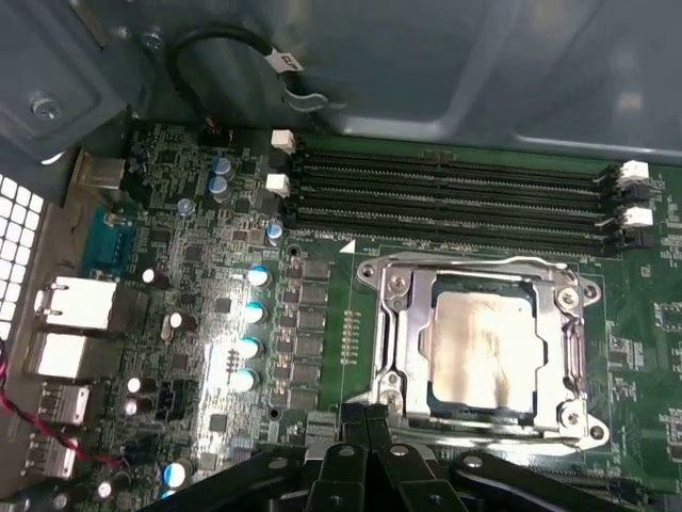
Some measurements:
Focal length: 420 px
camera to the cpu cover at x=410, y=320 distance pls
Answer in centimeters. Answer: Roughly 16.8 cm.
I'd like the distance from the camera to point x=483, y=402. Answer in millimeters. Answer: Roughly 159 mm.
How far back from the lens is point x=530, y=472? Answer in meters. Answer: Roughly 0.099 m.
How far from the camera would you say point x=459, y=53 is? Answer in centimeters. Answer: Roughly 14.4 cm.
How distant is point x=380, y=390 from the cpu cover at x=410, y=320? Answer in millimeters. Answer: Roughly 30 mm.
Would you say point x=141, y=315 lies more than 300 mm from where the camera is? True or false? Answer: False.
